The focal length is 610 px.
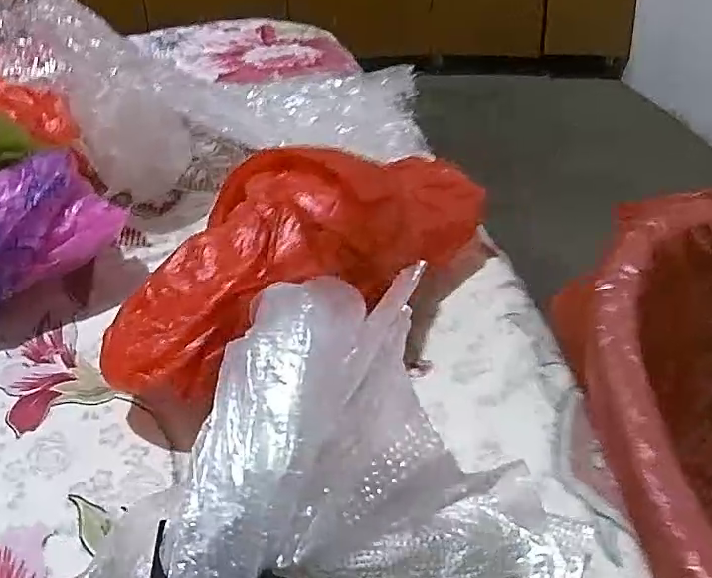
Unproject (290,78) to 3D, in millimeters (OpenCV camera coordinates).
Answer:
(-35, -133, 370)

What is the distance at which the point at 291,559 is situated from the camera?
0.094 meters

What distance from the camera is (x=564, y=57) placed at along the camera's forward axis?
1901 mm

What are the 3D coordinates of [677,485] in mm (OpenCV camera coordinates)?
(89, 47, 142)

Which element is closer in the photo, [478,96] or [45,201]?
[45,201]

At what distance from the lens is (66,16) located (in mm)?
227

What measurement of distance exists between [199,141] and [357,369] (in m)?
0.166

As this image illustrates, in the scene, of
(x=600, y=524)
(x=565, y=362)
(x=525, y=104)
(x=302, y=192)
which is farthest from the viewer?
(x=525, y=104)

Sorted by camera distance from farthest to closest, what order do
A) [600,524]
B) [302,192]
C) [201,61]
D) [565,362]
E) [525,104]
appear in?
1. [525,104]
2. [201,61]
3. [565,362]
4. [302,192]
5. [600,524]

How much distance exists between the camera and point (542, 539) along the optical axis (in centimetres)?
12.8

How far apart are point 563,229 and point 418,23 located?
0.839 metres

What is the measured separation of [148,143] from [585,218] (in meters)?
1.146

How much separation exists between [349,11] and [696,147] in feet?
3.471

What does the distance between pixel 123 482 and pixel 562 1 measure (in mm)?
1987

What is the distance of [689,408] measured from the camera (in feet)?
1.020

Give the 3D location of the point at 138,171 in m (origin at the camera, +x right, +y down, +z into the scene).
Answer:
(-0.083, -0.048, 0.229)

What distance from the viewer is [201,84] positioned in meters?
0.247

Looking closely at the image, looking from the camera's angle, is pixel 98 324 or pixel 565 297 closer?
pixel 98 324

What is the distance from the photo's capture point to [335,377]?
104 millimetres

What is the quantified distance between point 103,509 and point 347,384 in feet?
0.256

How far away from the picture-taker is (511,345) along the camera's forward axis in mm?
182

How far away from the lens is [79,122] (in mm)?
214

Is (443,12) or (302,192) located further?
(443,12)
